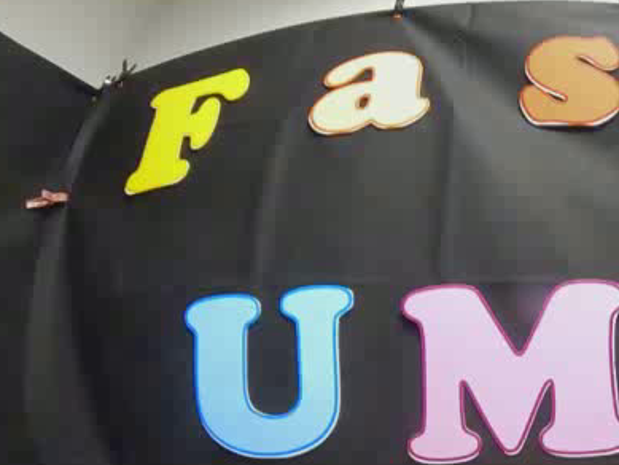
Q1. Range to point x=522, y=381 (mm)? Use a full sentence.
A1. Point x=522, y=381 appears at a camera distance of 658 millimeters.

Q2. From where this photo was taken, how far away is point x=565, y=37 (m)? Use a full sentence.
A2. From where the picture was taken, point x=565, y=37 is about 0.874 meters away.

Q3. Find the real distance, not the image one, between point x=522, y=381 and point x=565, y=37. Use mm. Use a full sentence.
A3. Point x=565, y=37 lies at a distance from point x=522, y=381 of about 743 millimeters.

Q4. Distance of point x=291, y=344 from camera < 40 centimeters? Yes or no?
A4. No.

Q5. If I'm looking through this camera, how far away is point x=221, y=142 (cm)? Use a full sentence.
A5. Point x=221, y=142 appears at a camera distance of 106.0 centimeters.

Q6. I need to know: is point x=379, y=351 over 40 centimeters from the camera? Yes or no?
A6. Yes.

